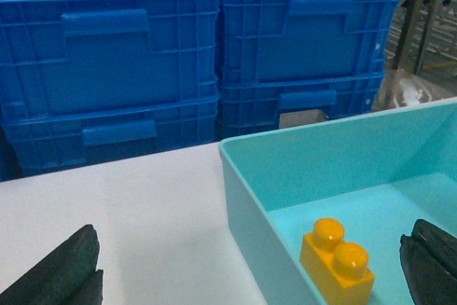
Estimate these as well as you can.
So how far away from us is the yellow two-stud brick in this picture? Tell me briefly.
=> Estimated at 292 millimeters.
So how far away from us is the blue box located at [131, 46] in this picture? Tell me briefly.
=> Estimated at 489 millimeters.
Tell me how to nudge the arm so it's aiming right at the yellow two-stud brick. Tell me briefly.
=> I'd say 79 millimeters right and 158 millimeters down.
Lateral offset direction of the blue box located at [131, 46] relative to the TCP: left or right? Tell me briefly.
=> Left, I think.
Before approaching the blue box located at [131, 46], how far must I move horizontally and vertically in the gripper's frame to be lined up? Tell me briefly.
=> You'd move 124 millimeters left and 69 millimeters down.
